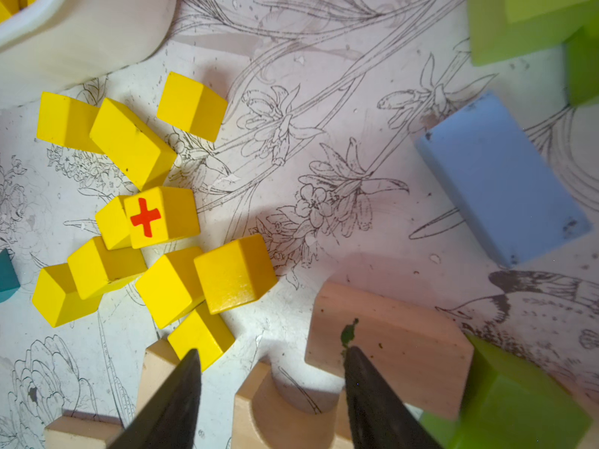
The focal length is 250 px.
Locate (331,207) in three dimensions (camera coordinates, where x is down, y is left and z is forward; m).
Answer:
(-0.009, -0.016, 0.139)

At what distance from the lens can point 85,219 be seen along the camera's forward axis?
0.611 ft

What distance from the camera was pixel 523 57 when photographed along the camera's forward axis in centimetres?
11.6

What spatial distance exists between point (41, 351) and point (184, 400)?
250 millimetres

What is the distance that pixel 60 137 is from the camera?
14.9 centimetres

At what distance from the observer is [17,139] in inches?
8.00

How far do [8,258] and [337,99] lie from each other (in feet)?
1.062

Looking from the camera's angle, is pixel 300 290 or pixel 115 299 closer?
pixel 300 290

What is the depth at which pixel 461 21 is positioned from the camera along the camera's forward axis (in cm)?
12.1

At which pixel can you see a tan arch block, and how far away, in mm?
[285, 405], 148 mm

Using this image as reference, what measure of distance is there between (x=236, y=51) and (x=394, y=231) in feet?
0.433

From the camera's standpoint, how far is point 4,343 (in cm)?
22.4

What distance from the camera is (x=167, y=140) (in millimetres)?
162

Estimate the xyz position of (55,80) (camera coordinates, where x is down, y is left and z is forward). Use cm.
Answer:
(-9.6, 17.4, 16.0)

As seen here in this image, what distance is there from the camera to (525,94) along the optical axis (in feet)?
0.385

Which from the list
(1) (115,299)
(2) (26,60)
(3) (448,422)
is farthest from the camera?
(1) (115,299)

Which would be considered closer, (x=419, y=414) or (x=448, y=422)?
(x=448, y=422)

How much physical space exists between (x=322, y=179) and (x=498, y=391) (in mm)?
105
